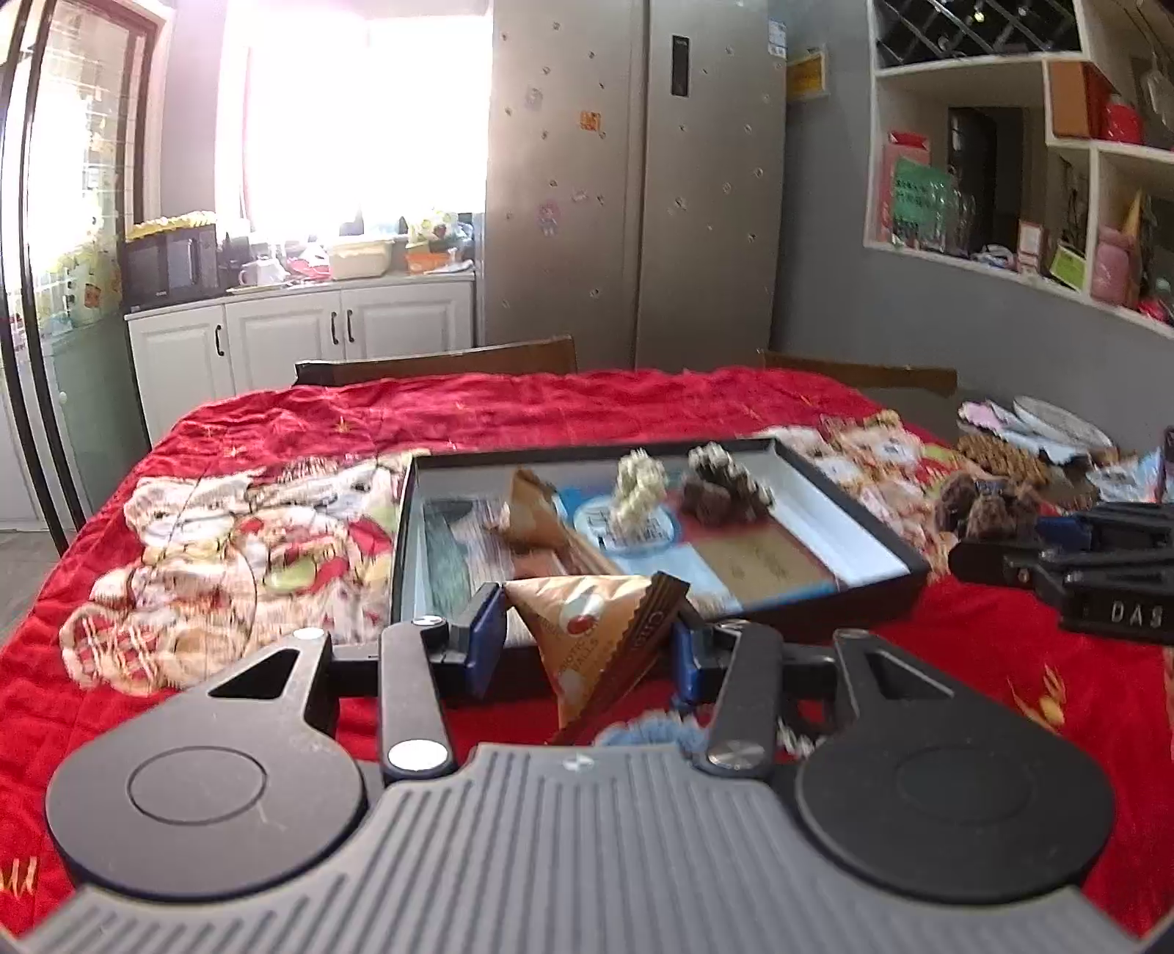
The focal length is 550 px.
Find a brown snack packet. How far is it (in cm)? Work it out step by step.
Position in the image: (527, 521)
Edge pixels: (529, 548), (544, 482)
Apparent size = √((544 − 529)² + (548 − 482)²) = 68 px
Actual size ≈ 4.5 cm
Depth = focal length × actual size ÷ apparent size = 550 × 4.5 ÷ 68 = 36.4 cm
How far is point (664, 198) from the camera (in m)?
1.43
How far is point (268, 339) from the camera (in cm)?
165.0
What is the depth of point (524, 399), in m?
0.64
